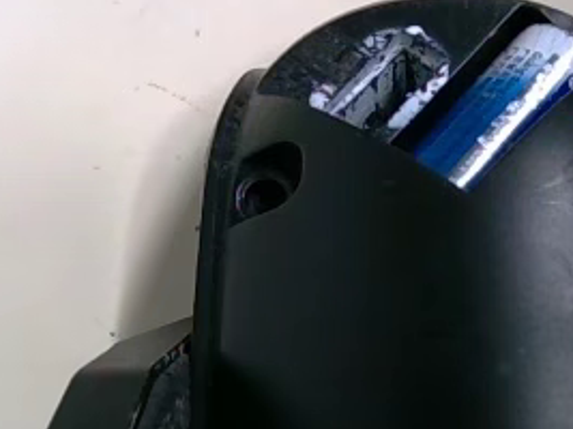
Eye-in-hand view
The distance separating the spot at pixel [93, 224] and the battery at [498, 99] is roughly 61 mm.
From the receiver at [376, 80] to the spot at pixel [447, 1] it is 15 mm.
From the viewpoint of this photo, the spot at pixel [365, 389] is 80 mm away.
A string stretched from the spot at pixel [365, 389] to the spot at pixel [483, 108] would measure 34 mm.
The receiver at [376, 80] has a depth from the camera of 98 mm.
